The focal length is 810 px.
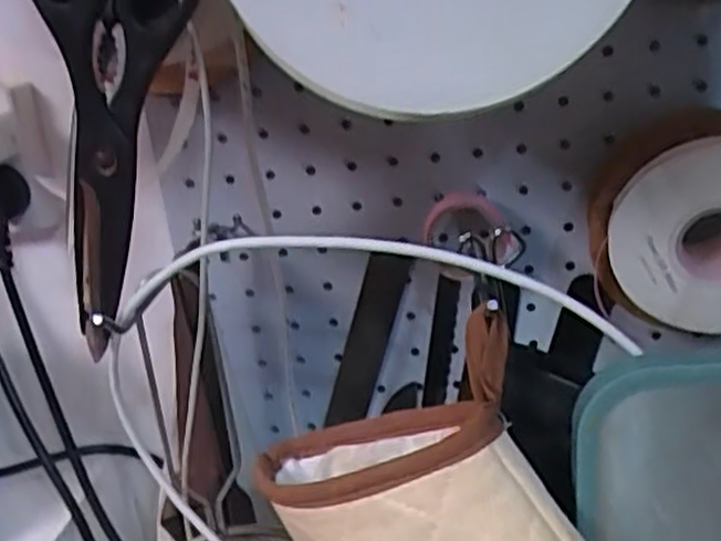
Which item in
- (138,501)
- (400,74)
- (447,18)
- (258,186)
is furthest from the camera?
(138,501)

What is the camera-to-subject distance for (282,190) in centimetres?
49.2

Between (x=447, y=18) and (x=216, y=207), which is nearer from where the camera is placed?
(x=447, y=18)

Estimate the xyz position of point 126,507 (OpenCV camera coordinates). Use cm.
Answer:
(-17.2, 17.4, 59.8)

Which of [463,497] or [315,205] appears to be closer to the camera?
[463,497]

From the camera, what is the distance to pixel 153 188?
0.493 metres

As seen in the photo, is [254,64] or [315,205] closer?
[254,64]

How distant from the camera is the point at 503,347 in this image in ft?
1.026

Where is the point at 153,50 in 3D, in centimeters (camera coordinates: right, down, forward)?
(-7.9, -8.3, 30.5)

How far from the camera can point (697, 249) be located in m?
0.431

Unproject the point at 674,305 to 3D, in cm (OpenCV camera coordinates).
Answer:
(15.9, 1.8, 41.3)

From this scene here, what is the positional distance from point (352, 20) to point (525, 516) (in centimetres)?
19.7

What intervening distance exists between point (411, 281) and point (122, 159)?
0.203m

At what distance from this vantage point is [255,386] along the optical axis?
539mm

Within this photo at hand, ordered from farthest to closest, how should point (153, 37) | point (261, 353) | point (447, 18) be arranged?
point (261, 353)
point (447, 18)
point (153, 37)

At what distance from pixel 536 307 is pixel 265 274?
168 mm

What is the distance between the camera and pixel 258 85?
461 mm

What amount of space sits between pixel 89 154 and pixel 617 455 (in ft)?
0.806

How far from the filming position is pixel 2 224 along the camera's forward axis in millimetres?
482

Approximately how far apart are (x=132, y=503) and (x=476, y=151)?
1.184 ft

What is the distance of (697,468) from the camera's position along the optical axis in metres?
0.326

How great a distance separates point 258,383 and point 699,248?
0.931 ft

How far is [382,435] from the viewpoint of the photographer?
374 mm
